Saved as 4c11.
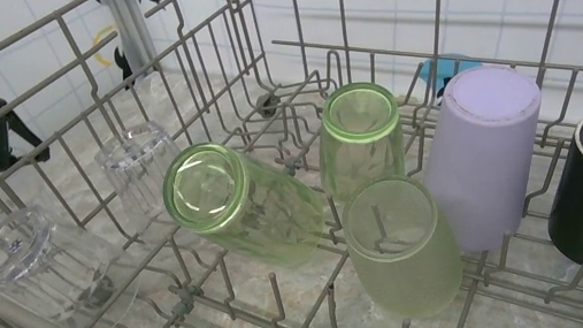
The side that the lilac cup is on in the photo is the right.
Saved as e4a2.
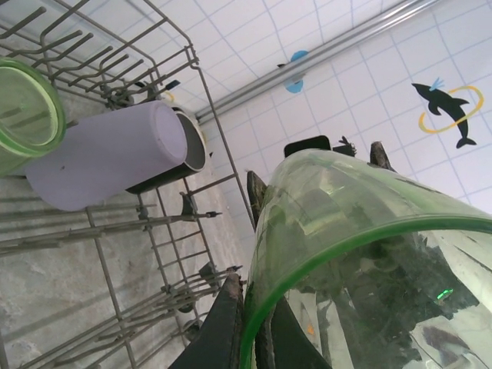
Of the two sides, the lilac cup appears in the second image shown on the left.
